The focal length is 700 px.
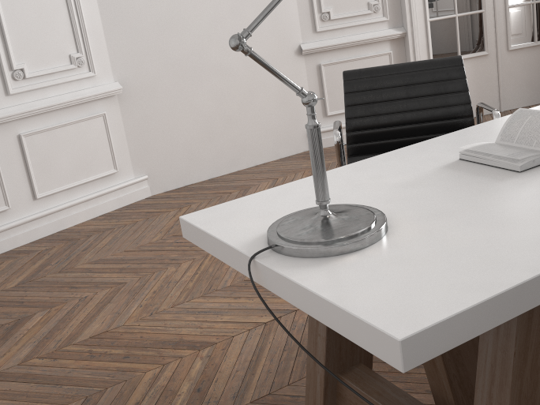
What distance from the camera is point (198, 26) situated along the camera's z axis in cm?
479

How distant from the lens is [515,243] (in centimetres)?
136

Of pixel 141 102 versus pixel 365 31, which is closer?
pixel 141 102

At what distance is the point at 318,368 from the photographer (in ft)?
6.55

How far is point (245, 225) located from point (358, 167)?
19.2 inches

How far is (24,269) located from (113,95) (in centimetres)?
134

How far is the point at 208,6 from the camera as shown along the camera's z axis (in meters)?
4.79

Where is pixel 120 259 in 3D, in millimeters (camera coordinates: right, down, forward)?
(-800, 303, 3769)

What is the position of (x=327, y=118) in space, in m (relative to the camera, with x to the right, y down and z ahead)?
(0.45, -0.66, 5.42)

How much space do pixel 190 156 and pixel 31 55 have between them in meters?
1.29

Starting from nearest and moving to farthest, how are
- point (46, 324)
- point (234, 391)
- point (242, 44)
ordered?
point (242, 44)
point (234, 391)
point (46, 324)

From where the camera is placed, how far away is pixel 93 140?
451 cm

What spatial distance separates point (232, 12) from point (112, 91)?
3.43ft

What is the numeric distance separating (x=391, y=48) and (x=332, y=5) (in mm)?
584

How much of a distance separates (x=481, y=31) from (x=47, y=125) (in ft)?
11.1

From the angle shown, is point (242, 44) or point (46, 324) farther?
point (46, 324)

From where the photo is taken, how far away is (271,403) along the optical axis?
7.51 feet

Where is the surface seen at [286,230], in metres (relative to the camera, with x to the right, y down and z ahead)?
(0.04, 0.06, 1.53)

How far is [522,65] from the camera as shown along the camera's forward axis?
5.64m

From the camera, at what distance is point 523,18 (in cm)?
554

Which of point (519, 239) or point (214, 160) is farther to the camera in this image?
point (214, 160)

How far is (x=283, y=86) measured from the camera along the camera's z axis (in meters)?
5.20

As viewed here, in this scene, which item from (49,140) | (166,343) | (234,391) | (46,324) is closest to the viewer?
(234,391)
